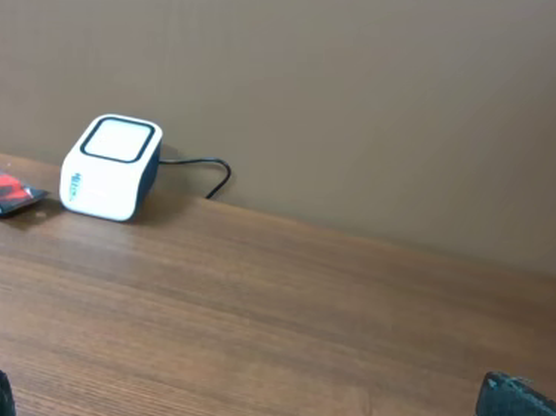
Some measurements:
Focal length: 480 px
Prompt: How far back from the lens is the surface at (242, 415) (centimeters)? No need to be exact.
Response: 33 cm.

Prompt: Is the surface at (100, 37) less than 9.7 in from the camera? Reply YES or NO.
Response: NO

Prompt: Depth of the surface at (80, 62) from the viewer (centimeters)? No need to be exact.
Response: 61 cm.

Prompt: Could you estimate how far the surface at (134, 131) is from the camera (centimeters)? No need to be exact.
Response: The surface at (134, 131) sits about 58 cm away.

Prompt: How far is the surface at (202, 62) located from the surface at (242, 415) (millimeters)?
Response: My estimate is 428 mm.

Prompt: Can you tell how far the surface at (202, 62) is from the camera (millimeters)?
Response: Maybe 597 mm.

